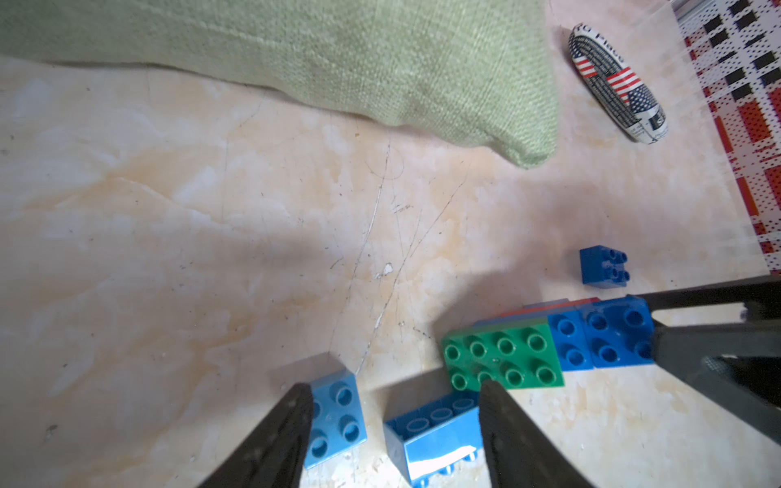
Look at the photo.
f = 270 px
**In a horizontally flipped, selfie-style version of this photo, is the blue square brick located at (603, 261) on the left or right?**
left

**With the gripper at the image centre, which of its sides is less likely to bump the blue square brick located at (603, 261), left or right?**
left

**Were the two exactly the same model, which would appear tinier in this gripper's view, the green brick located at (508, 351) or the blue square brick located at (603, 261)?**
the blue square brick

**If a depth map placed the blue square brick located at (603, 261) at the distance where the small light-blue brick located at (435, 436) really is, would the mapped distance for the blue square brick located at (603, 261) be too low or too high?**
too low

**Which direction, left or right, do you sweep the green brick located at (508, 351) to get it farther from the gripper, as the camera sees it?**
right

